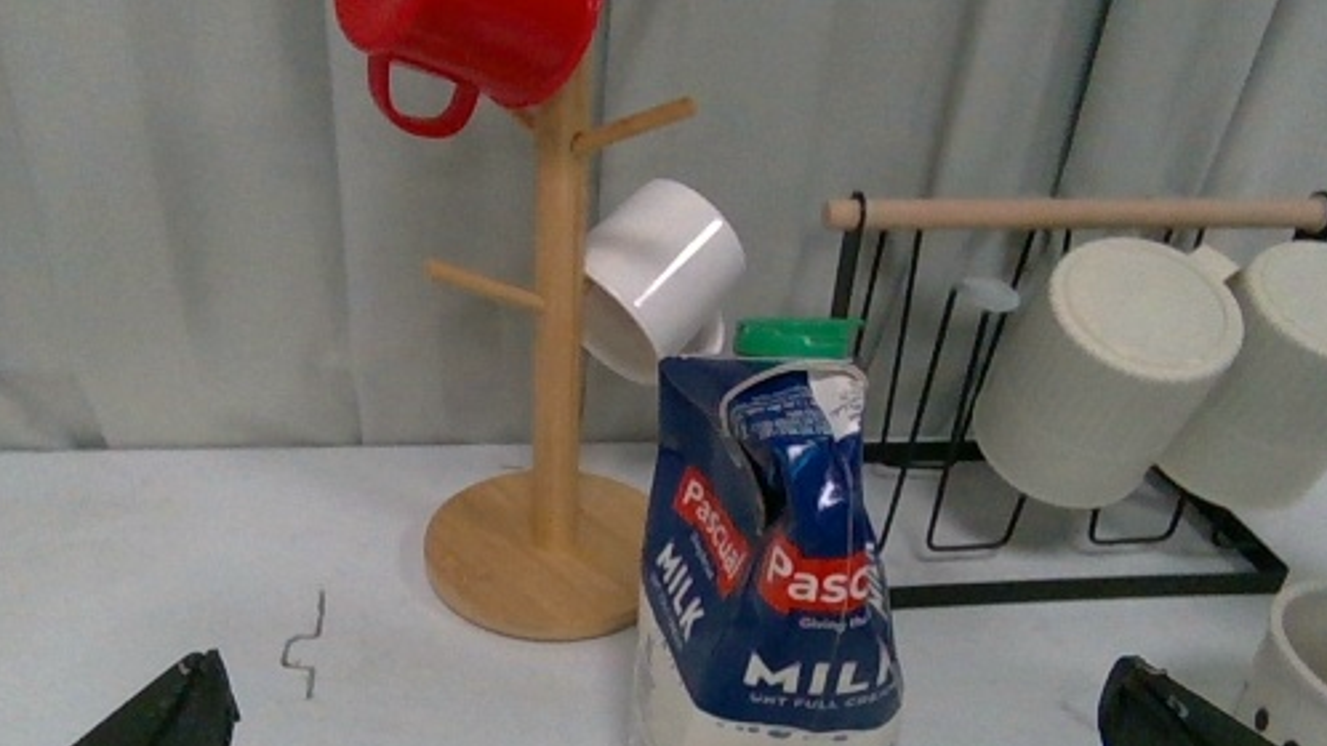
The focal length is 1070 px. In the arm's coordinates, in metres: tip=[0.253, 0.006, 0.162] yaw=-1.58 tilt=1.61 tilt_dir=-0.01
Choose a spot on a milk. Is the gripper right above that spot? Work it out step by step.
Milk: pixel (760, 640)
Where the gripper would land: below the image
Offset right in the image ≈ 0.050 m
Offset up in the image ≈ 0.140 m
Image right, in the arm's axes = (cos(yaw), sin(yaw)) = (cos(-1.58), sin(-1.58)) = (-0.009, -1.000)
Image up, in the arm's axes = (-sin(yaw), cos(yaw)) = (1.000, -0.009)
Move = offset right · image right + offset up · image up = 0.050 · (-0.009, -1.000) + 0.140 · (1.000, -0.009) = (0.140, -0.051) m
New position = tip + move = (0.253, 0.006) + (0.140, -0.051) = (0.393, -0.045) m
Distance to move = √(0.140² + (-0.051)²) = 0.149 m
Lined up (within 0.02 m)? 0.149 ≥ 0.02, so no
